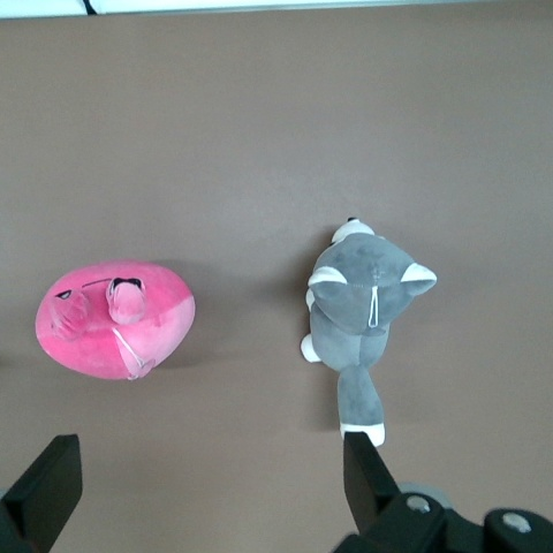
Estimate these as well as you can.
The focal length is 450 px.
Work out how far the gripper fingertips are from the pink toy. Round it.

about 0.30 m

